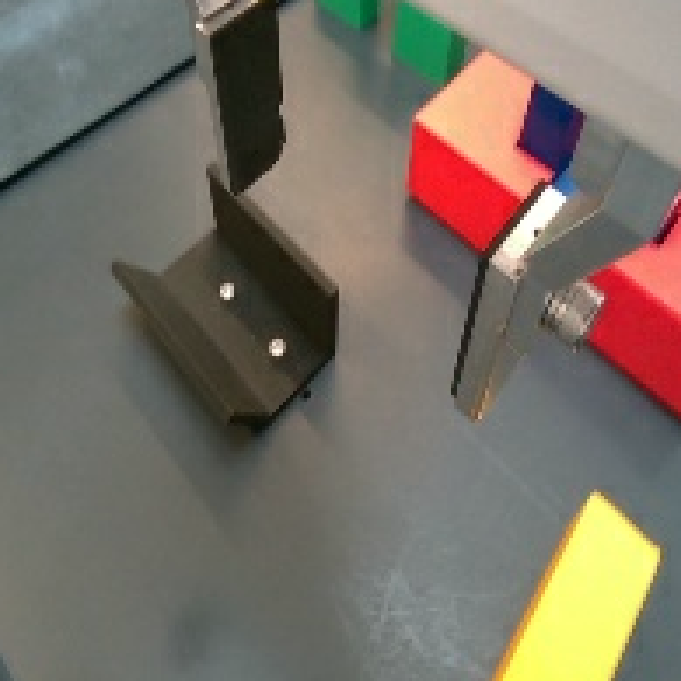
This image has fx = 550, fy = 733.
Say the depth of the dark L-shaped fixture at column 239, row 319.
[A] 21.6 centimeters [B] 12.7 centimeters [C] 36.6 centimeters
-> C
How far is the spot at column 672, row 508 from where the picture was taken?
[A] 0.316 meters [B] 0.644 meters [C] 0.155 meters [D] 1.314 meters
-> A
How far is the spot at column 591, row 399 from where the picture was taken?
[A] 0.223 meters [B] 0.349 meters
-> B
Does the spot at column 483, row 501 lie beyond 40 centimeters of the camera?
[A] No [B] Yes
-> A
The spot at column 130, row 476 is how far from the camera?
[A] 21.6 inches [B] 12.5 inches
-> B
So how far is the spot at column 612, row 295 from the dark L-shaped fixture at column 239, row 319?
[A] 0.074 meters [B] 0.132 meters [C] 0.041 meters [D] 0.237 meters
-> D
